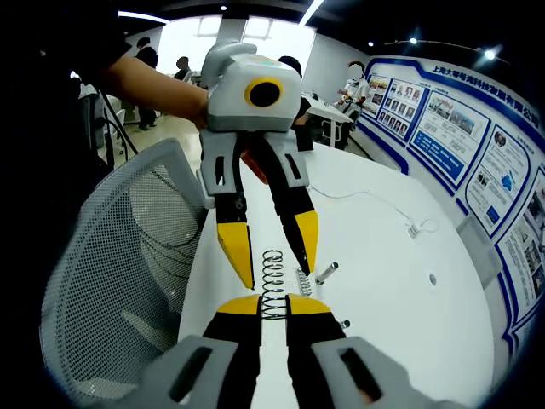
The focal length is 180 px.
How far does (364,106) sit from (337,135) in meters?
2.236

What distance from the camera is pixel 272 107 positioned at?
0.124m

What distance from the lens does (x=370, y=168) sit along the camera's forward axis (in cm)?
75.8

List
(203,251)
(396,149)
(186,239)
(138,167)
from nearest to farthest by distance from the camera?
(138,167)
(203,251)
(186,239)
(396,149)

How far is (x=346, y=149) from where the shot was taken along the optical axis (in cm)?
337.0

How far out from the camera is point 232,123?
130mm

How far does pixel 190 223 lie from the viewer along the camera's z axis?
326 mm

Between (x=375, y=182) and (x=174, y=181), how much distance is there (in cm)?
70.1

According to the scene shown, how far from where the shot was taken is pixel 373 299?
277 millimetres

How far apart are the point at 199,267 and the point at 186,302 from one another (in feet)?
0.207

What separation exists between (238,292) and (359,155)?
375.0 centimetres

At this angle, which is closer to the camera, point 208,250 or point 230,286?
point 230,286

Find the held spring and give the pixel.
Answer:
(272, 285)

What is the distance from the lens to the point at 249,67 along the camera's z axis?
3.55 inches

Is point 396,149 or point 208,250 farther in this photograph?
point 396,149

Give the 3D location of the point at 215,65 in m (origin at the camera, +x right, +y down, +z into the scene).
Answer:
(-0.045, -0.110, 0.097)

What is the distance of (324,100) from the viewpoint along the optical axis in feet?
12.435

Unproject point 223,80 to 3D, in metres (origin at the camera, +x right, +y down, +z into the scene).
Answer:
(-0.036, -0.089, 0.096)
